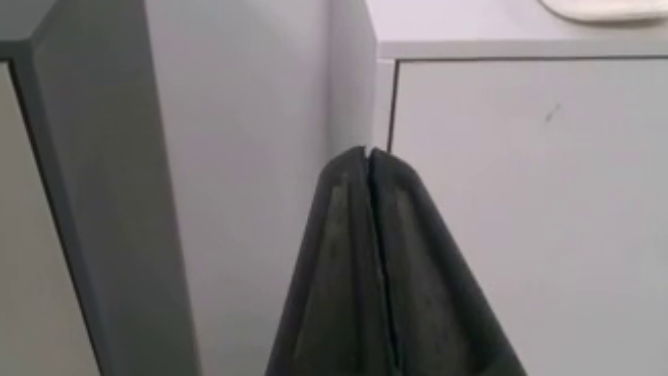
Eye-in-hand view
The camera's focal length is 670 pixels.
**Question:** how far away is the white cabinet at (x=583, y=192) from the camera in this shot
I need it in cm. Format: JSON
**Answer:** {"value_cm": 39.0}

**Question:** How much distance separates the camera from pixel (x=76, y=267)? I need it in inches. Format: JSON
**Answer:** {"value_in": 15.6}

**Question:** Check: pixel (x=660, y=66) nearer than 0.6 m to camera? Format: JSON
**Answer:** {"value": true}

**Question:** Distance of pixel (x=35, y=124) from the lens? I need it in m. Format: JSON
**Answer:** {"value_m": 0.334}

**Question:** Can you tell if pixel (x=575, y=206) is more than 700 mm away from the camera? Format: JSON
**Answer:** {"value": false}

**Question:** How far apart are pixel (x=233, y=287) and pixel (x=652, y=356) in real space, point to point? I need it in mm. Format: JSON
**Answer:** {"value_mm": 466}

